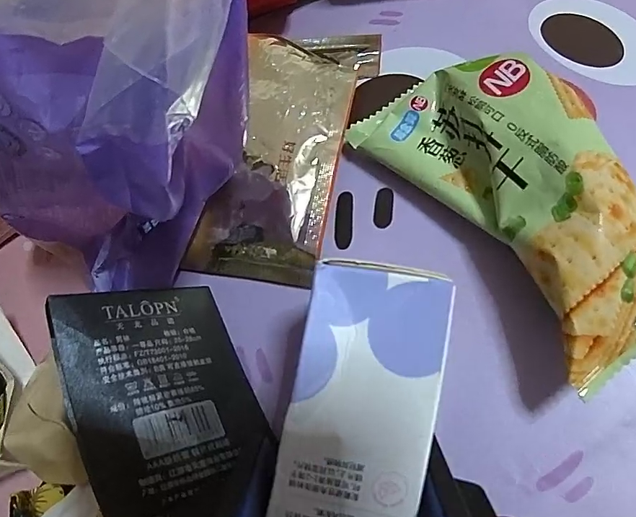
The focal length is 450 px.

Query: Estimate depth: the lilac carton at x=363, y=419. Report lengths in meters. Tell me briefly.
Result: 0.095 m.
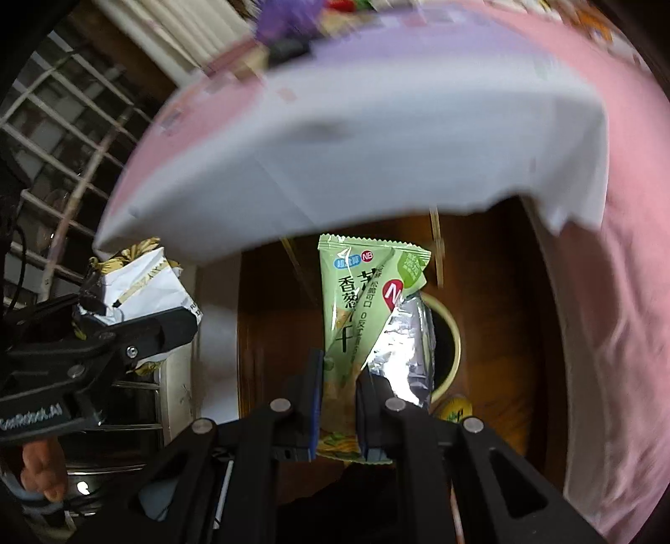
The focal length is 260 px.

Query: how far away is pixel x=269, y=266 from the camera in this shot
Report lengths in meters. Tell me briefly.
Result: Estimated at 0.951 m.
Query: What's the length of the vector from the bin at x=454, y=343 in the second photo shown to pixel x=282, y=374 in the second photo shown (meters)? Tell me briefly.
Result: Just about 0.580 m.
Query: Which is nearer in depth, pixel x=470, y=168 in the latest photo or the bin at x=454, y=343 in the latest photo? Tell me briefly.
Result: Should be pixel x=470, y=168 in the latest photo.
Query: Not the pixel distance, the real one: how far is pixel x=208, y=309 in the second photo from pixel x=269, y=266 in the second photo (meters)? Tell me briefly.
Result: About 0.318 m, straight-line.
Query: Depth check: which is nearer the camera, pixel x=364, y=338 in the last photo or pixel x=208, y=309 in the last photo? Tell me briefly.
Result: Pixel x=364, y=338 in the last photo is the nearer one.
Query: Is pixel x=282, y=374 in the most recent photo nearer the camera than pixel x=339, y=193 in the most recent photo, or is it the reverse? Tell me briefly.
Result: Pixel x=339, y=193 in the most recent photo is the nearer one.
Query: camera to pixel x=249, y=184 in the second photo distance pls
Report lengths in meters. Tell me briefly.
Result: It's 0.203 m away.
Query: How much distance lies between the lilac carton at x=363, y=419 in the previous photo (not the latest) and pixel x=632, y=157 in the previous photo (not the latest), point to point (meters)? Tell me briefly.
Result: The distance is about 0.139 m.
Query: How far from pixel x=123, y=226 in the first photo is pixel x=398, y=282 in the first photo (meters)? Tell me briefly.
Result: Around 0.097 m, point to point.
